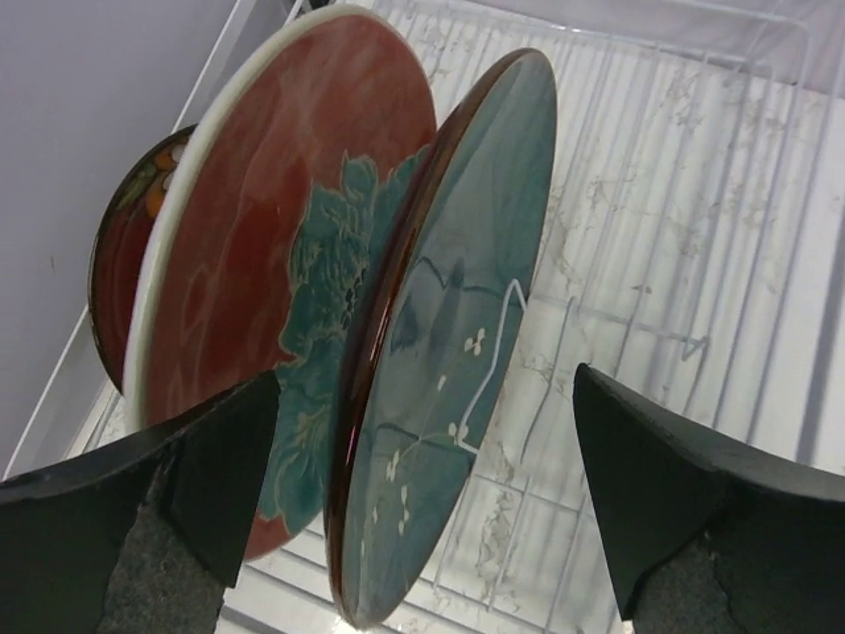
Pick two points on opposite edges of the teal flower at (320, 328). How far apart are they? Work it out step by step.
Physical span ≈ 16.1 cm
Endpoints: (267, 517), (369, 159)
Span in the image = √((369 − 267)² + (517 − 159)²) = 372 px
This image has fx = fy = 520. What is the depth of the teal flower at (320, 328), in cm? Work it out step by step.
Distance from the camera = focal length × physical span / span in the image = 520 × 16.1 / 372 = 22.5 cm
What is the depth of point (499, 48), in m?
0.380
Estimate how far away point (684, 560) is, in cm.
8.4
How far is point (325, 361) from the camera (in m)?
0.254
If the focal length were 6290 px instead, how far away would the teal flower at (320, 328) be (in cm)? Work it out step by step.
Distance from the camera = focal length × physical span / span in the image = 6290 × 16.1 / 372 = 272.2 cm
